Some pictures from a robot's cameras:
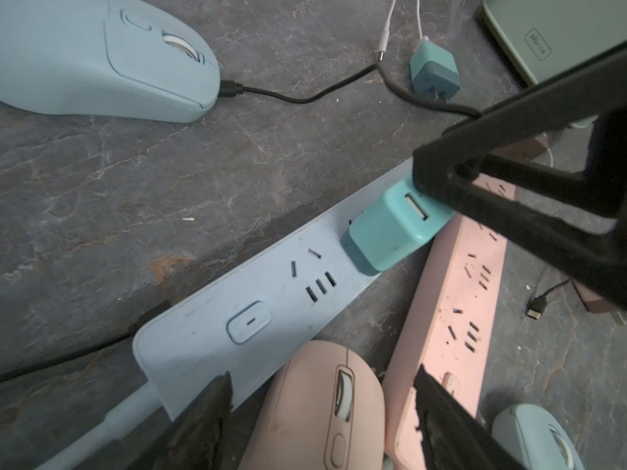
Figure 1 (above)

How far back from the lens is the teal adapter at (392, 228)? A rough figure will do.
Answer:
~11 centimeters
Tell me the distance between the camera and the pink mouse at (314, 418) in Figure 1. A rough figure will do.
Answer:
~11 centimeters
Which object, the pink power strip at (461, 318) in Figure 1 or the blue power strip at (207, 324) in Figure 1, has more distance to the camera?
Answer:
the pink power strip
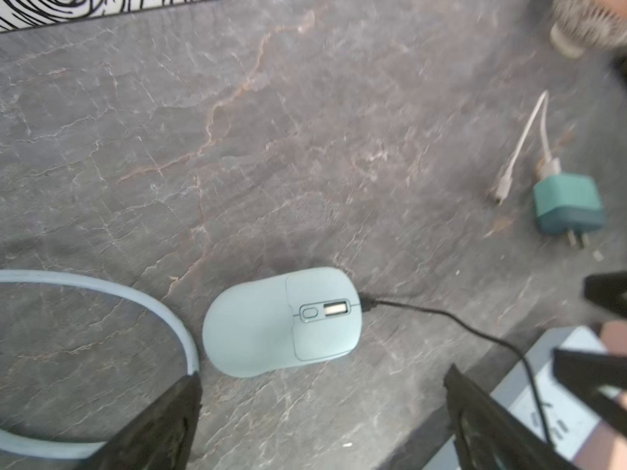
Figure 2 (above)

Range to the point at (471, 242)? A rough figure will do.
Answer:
~23 centimeters
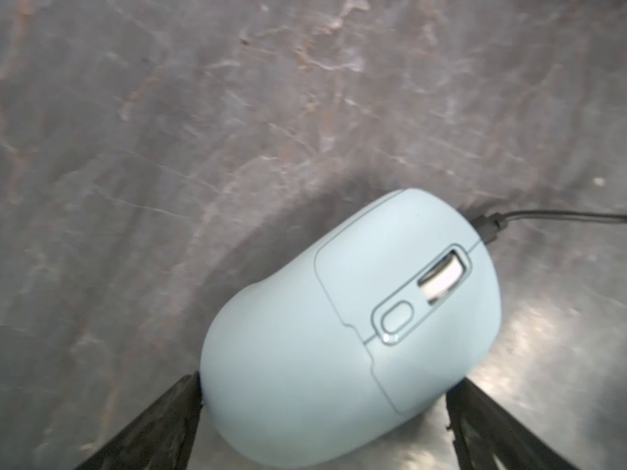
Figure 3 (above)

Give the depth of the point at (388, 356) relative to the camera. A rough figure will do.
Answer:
~7 centimeters
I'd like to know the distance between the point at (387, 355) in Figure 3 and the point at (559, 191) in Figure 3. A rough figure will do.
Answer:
~10 centimeters
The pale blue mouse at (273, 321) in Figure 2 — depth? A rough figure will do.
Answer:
~16 centimeters
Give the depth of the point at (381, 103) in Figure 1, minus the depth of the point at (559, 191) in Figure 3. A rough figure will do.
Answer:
14 centimeters
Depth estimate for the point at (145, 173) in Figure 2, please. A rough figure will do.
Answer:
~23 centimeters
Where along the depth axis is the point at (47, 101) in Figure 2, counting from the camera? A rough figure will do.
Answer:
~24 centimeters
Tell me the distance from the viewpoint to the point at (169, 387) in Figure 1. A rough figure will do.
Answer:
~10 centimeters
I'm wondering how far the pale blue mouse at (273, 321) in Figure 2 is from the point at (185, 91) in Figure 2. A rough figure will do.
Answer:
~22 centimeters
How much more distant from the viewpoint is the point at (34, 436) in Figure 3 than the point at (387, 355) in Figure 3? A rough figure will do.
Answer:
~4 centimeters
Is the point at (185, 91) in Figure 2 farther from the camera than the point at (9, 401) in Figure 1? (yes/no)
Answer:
yes
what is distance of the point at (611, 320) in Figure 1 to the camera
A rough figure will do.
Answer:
~27 centimeters
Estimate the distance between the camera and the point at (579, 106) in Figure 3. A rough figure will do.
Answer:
~10 centimeters
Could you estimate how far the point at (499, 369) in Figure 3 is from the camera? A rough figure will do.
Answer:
~10 centimeters
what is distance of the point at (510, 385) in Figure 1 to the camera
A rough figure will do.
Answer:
~19 centimeters
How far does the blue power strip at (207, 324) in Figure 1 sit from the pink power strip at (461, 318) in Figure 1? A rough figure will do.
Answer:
~14 centimeters
